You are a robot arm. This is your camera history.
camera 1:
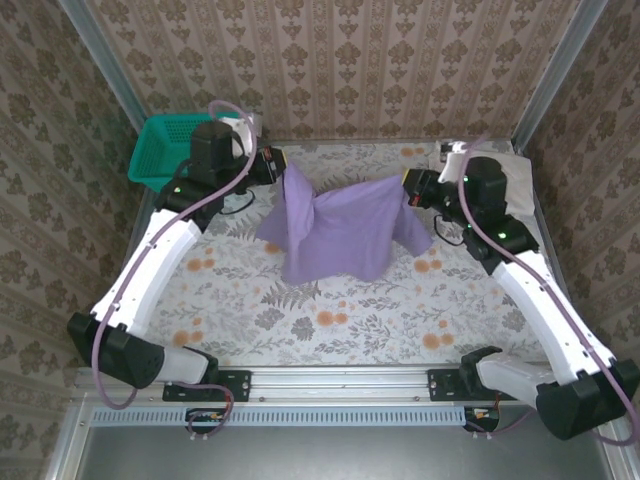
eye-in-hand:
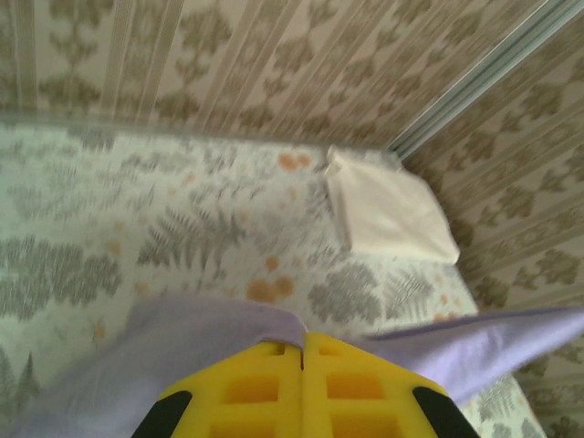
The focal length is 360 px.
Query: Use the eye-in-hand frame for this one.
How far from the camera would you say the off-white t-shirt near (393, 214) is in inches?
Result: 27.4
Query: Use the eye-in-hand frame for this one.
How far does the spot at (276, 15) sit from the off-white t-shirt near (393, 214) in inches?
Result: 16.1
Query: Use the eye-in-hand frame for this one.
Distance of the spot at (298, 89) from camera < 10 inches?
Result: Nope.
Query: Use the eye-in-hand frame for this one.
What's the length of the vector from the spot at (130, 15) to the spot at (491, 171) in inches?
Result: 27.4
